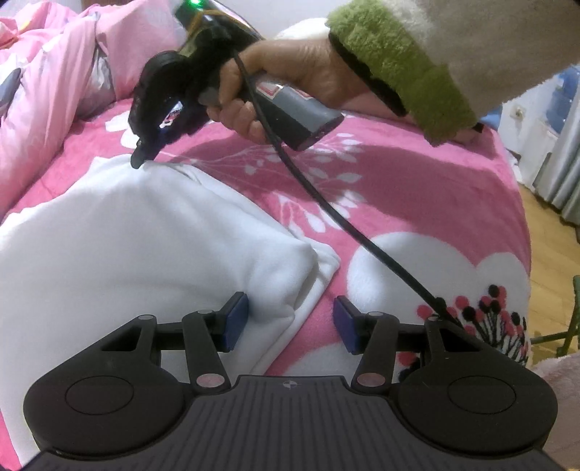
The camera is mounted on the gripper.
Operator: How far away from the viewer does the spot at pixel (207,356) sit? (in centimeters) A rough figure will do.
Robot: about 7 centimeters
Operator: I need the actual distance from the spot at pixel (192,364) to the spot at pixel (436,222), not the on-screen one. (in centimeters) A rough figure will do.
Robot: about 19 centimeters
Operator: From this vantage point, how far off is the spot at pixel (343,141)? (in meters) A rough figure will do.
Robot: about 0.26 meters
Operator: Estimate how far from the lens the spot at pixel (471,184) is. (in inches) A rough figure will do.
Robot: about 8 inches
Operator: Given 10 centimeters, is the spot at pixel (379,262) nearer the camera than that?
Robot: no
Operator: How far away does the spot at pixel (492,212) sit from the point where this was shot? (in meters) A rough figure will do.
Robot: about 0.19 meters
